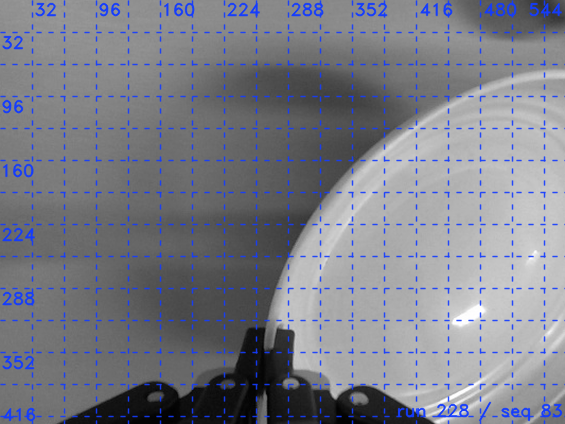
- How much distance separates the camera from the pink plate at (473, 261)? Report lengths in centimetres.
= 19.1
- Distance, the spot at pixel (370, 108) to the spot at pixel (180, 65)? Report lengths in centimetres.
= 11.2
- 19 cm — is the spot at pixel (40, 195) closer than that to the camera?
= No.
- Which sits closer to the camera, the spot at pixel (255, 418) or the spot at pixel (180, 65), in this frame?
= spot at pixel (255, 418)
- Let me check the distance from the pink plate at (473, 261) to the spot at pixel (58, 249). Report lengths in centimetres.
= 23.5
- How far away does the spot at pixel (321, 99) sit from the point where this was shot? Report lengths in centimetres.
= 24.2
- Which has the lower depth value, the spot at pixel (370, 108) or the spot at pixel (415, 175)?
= spot at pixel (415, 175)
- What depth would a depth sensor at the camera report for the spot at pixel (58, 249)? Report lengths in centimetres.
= 25.3
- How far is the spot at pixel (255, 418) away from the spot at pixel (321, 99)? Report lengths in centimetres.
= 17.6
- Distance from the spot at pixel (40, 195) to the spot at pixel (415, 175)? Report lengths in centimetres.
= 20.7
